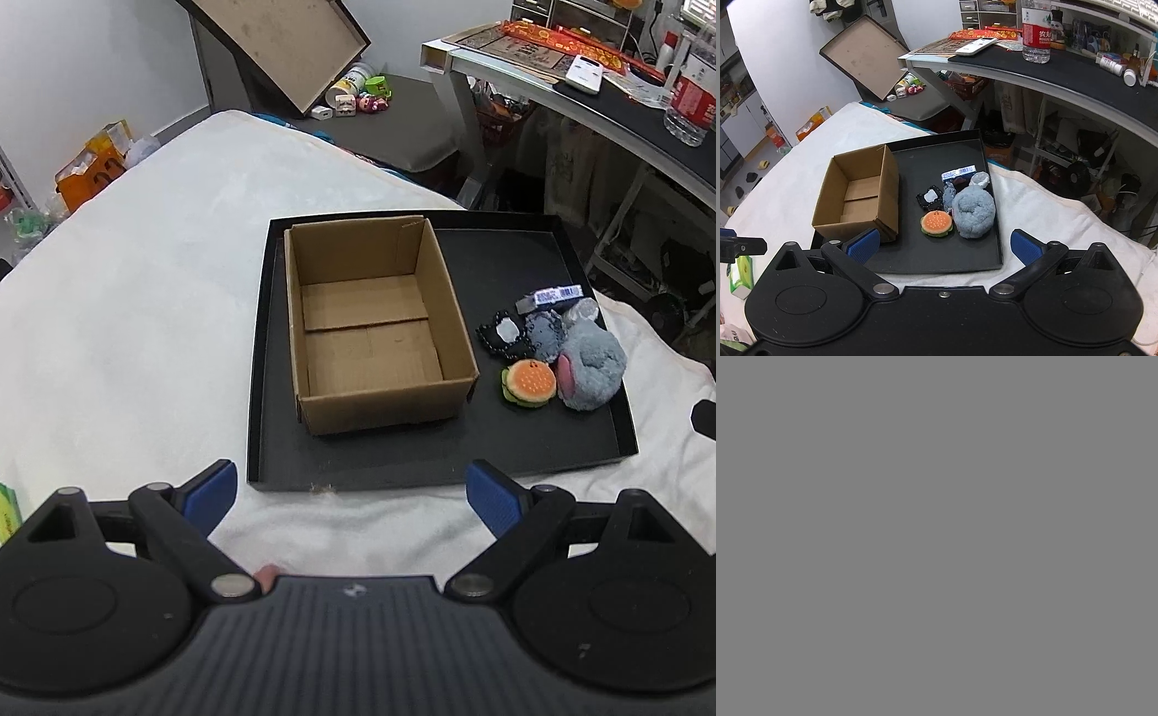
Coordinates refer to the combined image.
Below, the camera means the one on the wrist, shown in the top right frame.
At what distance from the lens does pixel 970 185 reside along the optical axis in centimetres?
40.9

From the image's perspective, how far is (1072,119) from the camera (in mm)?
691

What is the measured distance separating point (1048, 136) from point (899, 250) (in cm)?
65.9

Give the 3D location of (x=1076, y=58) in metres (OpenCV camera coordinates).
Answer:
(0.328, -0.302, 0.358)

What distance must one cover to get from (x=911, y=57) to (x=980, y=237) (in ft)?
1.515

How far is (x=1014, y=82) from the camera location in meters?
0.336

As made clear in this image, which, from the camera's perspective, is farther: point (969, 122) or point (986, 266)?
point (969, 122)

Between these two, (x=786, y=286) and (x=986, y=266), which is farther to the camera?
(x=986, y=266)

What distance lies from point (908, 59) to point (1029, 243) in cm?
52.0

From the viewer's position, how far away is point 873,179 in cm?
49.0

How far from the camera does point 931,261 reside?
35.0 centimetres

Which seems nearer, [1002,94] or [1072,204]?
[1072,204]

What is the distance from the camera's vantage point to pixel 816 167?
59.7 cm

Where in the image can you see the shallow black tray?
(994, 219)

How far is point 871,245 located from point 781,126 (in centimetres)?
176.9

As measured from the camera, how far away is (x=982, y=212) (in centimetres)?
33.1

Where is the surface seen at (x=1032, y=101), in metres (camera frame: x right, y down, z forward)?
(0.307, -0.276, 0.626)

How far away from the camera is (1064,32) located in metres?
0.375
